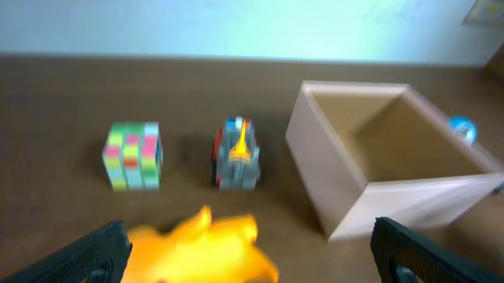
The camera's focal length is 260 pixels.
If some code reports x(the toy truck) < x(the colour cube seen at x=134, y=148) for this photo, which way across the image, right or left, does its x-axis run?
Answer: Left
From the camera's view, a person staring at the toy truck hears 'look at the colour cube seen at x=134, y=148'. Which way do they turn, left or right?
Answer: Left
